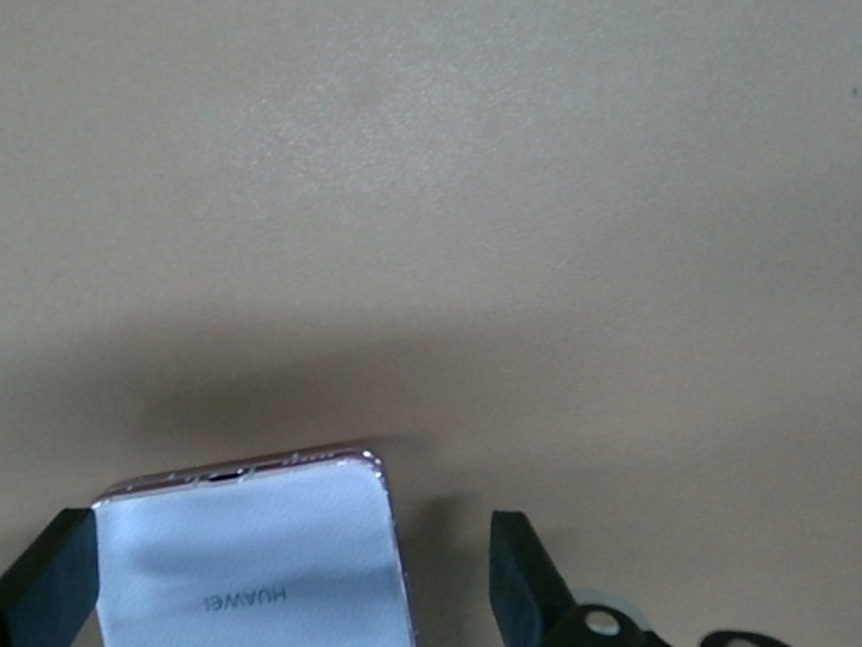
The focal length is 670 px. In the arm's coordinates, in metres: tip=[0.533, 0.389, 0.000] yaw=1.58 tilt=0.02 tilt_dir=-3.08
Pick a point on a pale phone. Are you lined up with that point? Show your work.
Pale phone: pixel (253, 568)
Spot straight below the gripper: (295, 526)
Gap right in the picture ~ -0.009 m
Gap up in the picture ~ -0.004 m
Picture right, in the arm's axes = (cos(yaw), sin(yaw)) = (cos(1.58), sin(1.58)) = (-0.009, 1.000)
Picture up, in the arm's axes = (-sin(yaw), cos(yaw)) = (-1.000, -0.009)
Move = gap right * picture right + gap up * picture up = -0.009 * (-0.009, 1.000) + (-0.004) * (-1.000, -0.009) = (0.004, -0.009) m
Target = tip + move = (0.533, 0.389) + (0.004, -0.009) = (0.537, 0.380) m
Distance to move = sqrt(0.004**2 + (-0.009)**2) = 0.010 m
Lined up (within 0.02 m)? 0.010 < 0.02, so yes
